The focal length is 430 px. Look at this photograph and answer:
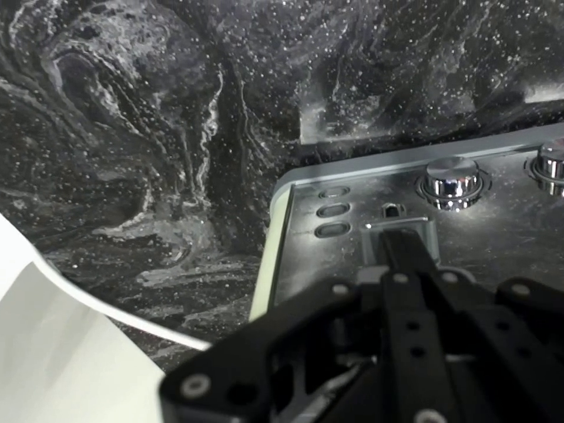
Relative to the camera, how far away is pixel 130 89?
269 mm

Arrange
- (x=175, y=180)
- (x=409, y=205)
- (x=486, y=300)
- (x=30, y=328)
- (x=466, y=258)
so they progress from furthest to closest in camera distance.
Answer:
(x=30, y=328)
(x=175, y=180)
(x=409, y=205)
(x=466, y=258)
(x=486, y=300)

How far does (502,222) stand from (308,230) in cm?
9.4

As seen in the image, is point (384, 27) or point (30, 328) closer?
point (384, 27)

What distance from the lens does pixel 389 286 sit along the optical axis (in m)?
0.121

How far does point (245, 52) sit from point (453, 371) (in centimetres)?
20.9

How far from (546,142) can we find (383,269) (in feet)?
0.503

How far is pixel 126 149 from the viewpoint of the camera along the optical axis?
0.956 ft

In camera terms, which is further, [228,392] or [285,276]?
[285,276]

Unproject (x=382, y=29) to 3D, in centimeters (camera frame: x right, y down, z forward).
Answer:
(5.4, -9.9, 23.0)

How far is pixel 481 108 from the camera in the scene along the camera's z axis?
0.246m

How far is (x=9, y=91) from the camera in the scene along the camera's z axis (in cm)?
28.1

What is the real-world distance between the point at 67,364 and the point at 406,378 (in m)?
0.886

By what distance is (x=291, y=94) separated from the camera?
25.6cm

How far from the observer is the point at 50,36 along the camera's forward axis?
257 mm

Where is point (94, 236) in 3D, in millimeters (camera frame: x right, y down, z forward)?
(-139, 19, 335)

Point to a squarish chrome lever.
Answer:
(431, 235)

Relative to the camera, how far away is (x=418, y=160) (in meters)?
0.245
